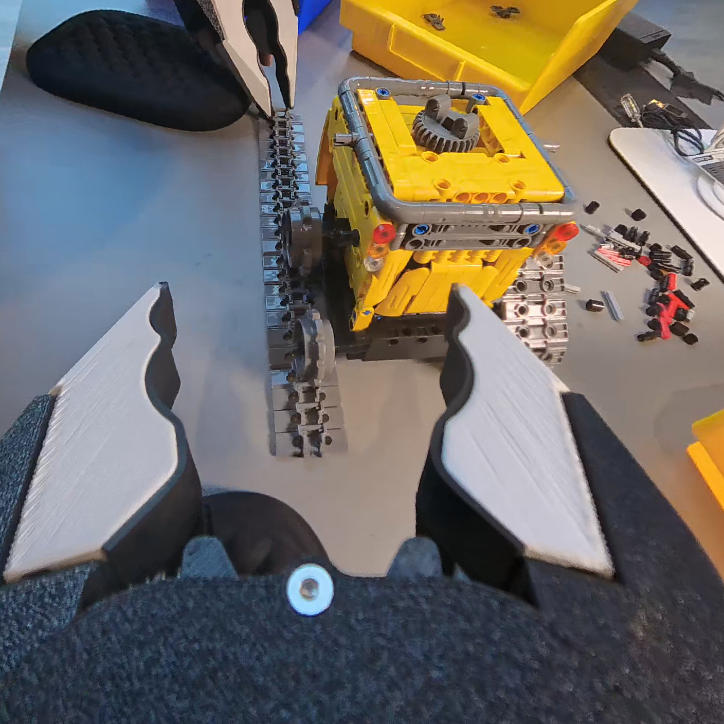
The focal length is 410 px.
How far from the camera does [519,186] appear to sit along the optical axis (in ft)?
0.541

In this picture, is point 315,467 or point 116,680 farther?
point 315,467

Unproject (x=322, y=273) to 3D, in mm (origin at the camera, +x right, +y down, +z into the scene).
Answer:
(-24, -51, 228)

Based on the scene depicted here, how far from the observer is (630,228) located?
35.5 cm

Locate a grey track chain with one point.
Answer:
(278,256)

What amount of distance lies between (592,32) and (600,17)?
0.109ft

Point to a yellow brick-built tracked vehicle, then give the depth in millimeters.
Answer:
(447, 201), 155 millimeters

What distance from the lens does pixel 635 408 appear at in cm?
27.8

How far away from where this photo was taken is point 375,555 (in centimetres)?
20.5

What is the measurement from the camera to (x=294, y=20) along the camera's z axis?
0.968 feet

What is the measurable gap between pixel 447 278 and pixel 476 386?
0.105 metres

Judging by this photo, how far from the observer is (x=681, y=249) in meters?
0.355

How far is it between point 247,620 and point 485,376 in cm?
6.7

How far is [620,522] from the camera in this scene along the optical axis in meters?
0.071

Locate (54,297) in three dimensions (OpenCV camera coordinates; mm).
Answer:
(-180, -38, 219)

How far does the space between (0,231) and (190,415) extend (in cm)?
17.7

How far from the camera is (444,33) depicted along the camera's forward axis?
1.517 feet

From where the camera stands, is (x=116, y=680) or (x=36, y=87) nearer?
(x=116, y=680)

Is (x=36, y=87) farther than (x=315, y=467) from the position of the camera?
Yes

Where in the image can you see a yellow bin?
[489, 4]
